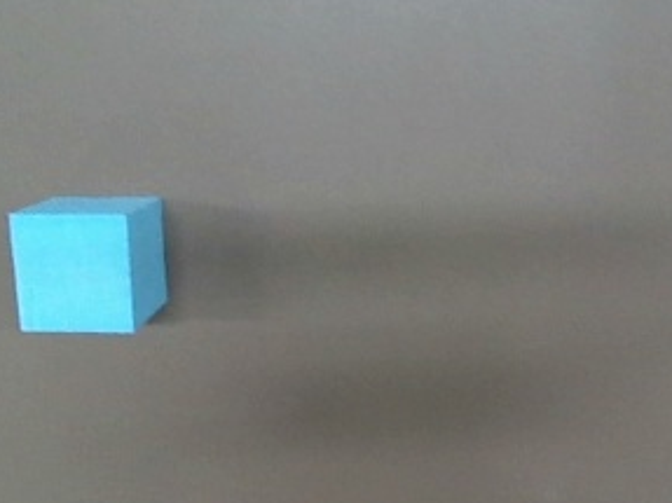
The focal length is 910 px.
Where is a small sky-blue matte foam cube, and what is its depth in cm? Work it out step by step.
Position in the image: (87, 253)
Edges: (15, 265), (165, 265)
Span in the image = 165 − 15 = 150 px
Actual span ≈ 7.6 cm
Distance = focal length × actual span ÷ span in the image = 910 × 7.6 ÷ 150 = 46.1 cm
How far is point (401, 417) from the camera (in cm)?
53.2
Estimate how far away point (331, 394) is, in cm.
52.9
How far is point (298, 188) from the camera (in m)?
0.495
